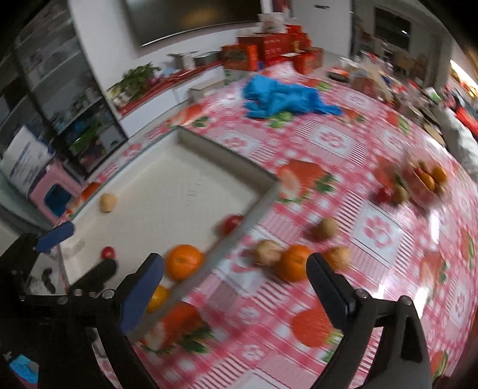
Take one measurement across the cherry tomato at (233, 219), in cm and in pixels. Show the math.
Real span ≈ 2.6 cm
Edge pixels: (222, 230), (239, 214)
Apparent span = √((239 − 222)² + (230 − 214)²) = 23 px
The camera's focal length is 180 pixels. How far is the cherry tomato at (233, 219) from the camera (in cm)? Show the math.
Distance = focal length × real span ÷ apparent span = 180 × 2.6 ÷ 23 = 20.3 cm
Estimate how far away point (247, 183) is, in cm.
23.7
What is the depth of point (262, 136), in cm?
29.5
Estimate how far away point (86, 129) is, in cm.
97.0
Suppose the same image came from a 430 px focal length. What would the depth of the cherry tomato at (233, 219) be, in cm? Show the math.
Distance = focal length × real span ÷ apparent span = 430 × 2.6 ÷ 23 = 48.6 cm
